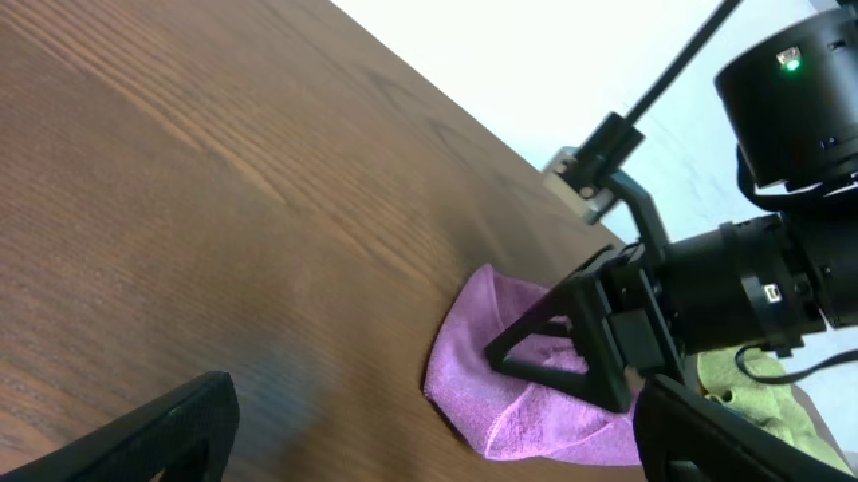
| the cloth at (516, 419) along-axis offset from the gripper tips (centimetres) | 11.4 |
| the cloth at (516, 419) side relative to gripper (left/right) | right |
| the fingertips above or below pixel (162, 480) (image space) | above |
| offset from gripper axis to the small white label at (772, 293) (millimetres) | right by 143 / down by 27 |
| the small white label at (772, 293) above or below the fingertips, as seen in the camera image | above |
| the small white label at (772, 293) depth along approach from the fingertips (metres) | 0.082 |
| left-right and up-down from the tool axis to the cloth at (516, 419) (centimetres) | right by 5.1 / down by 13.6 |
